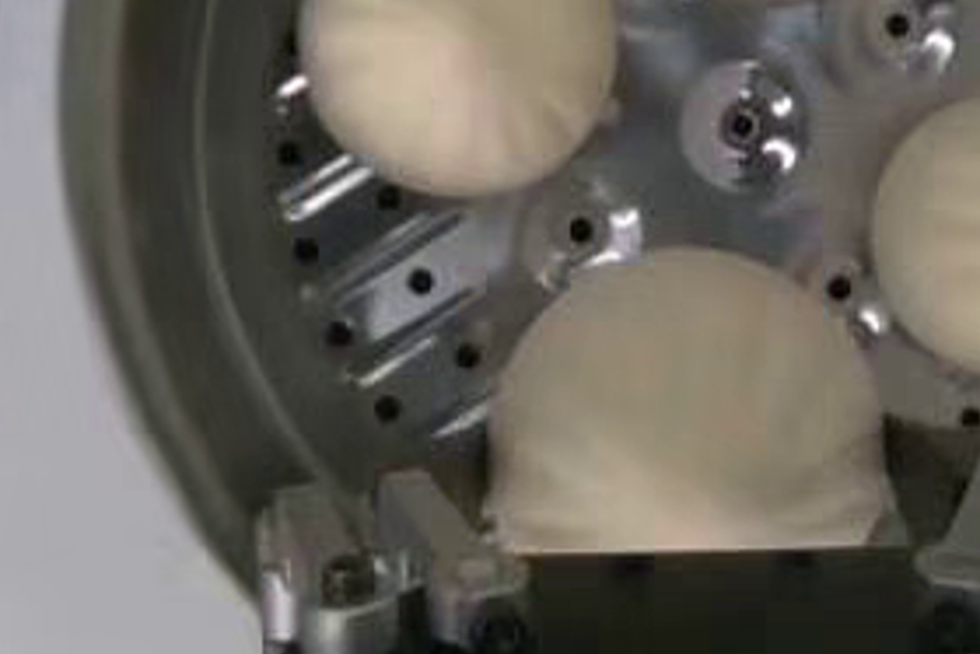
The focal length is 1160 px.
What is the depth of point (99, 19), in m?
0.229
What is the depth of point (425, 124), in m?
0.263
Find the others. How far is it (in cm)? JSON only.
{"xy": [456, 40], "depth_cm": 25.8}
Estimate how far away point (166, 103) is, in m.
0.261
